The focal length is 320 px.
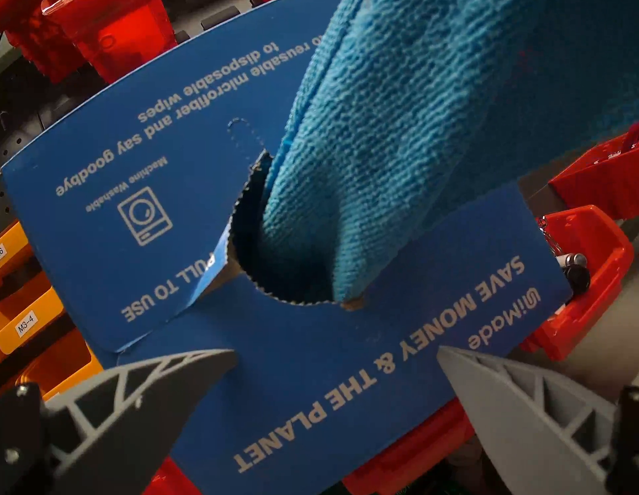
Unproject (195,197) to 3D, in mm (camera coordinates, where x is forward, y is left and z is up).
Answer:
(114, 44, 18)

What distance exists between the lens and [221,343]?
4.43 inches

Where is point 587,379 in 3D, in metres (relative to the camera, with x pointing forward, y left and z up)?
(0.255, -0.250, -0.122)

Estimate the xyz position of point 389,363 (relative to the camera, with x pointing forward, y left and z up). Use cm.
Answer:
(12.0, -2.7, -4.4)

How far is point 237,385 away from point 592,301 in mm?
222

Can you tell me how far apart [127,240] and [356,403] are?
0.338 feet

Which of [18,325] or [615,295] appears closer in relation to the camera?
[615,295]

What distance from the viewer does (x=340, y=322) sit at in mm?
118

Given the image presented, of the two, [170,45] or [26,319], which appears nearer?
[26,319]

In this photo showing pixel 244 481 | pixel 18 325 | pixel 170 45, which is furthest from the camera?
pixel 170 45

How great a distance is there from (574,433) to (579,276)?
18.6cm

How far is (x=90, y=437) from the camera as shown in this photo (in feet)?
0.176

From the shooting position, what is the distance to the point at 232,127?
0.118m

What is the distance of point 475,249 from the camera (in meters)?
0.127

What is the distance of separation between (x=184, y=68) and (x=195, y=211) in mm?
56

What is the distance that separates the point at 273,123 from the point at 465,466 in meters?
0.319

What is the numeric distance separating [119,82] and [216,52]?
0.039m

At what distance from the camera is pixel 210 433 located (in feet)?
0.361

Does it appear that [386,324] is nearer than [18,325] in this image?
Yes

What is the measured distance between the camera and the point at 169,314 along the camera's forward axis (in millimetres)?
110

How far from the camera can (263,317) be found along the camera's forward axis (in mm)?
115

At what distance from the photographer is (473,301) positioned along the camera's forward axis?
0.411ft

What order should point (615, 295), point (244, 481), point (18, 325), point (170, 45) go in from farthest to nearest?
point (170, 45), point (18, 325), point (615, 295), point (244, 481)
